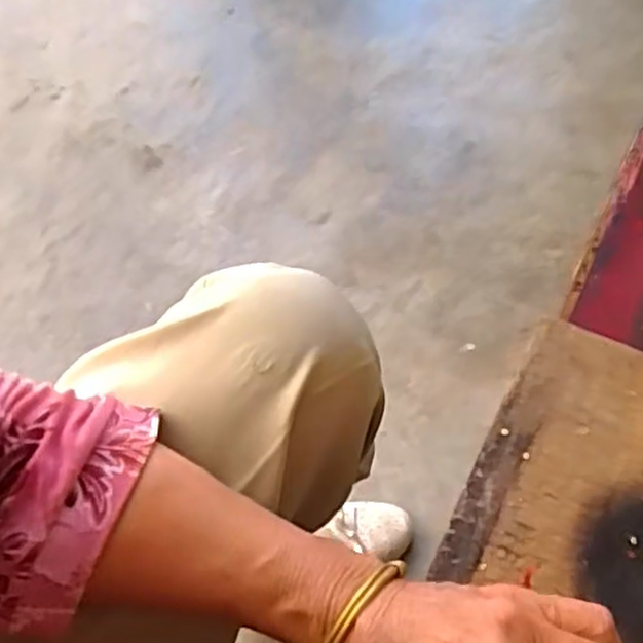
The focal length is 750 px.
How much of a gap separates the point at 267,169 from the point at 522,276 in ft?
1.240

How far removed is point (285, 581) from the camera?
0.324 m

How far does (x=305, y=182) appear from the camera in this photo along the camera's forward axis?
1051 millimetres

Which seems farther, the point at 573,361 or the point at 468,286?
the point at 468,286

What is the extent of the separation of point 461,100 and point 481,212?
20.3 centimetres

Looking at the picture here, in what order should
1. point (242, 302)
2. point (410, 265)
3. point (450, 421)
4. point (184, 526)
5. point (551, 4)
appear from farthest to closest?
point (551, 4)
point (410, 265)
point (450, 421)
point (242, 302)
point (184, 526)

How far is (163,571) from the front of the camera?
335 mm

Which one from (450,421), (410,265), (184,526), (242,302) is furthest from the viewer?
(410,265)

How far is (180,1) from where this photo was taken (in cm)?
131.7

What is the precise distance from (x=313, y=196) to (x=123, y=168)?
276 mm

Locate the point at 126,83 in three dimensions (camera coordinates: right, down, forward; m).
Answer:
(-0.271, -0.346, 1.215)

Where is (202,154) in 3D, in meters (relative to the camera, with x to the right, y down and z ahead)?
(-0.154, -0.230, 1.126)

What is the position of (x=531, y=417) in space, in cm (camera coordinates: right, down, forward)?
(11.6, 5.3, 39.8)

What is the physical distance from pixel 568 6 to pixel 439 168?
1.286ft

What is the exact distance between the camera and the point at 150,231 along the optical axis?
106.0cm

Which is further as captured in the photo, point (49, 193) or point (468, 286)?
point (49, 193)

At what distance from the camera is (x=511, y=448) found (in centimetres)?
39.0

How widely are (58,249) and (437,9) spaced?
683 mm

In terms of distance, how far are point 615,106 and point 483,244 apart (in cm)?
32.6

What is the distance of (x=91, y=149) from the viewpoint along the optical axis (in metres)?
1.167

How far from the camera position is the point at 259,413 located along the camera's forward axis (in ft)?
1.274

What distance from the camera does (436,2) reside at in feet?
4.014
